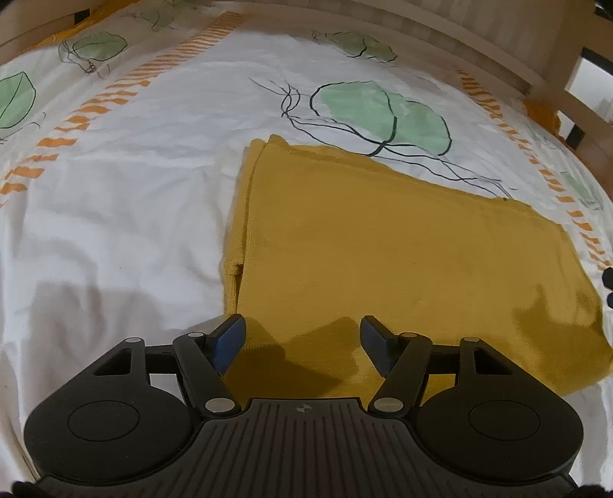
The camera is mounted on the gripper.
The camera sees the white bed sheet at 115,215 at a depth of 17.2 centimeters.
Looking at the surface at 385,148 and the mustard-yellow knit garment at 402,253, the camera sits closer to the mustard-yellow knit garment at 402,253.
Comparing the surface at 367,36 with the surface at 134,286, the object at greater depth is the surface at 367,36.
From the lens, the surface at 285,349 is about 14.1 centimeters away.
